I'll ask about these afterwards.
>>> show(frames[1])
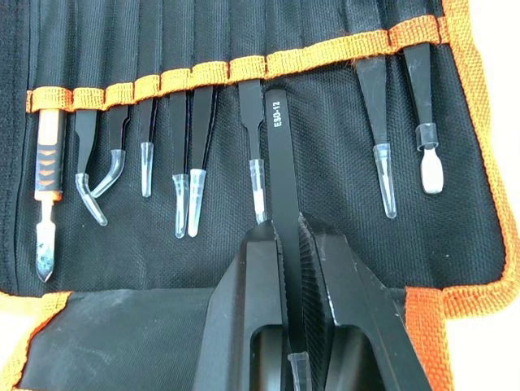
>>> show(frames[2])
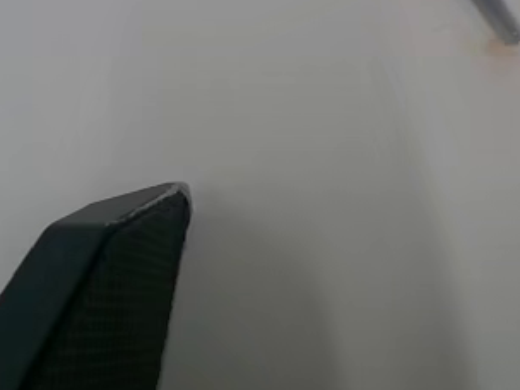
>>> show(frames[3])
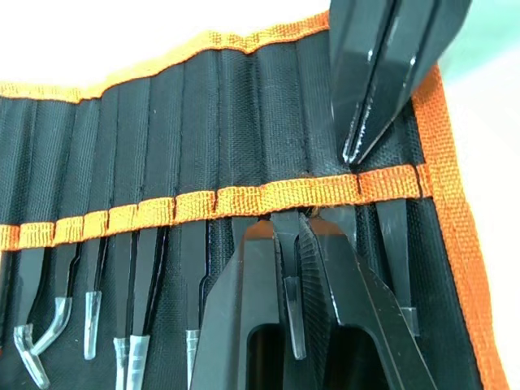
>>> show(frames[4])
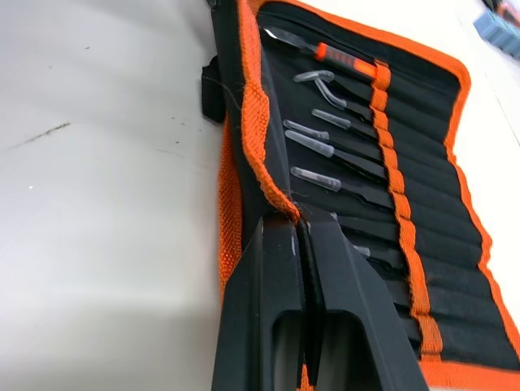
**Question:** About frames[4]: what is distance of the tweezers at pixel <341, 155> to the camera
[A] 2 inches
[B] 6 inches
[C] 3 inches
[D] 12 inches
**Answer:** B

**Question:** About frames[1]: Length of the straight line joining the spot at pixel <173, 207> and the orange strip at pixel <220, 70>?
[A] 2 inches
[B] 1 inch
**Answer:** A

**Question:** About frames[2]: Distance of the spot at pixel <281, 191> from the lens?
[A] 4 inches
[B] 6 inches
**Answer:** A

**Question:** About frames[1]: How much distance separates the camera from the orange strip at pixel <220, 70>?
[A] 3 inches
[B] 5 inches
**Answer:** B

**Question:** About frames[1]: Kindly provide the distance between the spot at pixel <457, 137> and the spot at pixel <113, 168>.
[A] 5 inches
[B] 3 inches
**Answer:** A

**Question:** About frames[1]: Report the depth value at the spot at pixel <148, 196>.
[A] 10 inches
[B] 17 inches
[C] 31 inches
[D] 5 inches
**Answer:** D

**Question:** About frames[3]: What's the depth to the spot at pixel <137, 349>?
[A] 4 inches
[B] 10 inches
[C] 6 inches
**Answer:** A

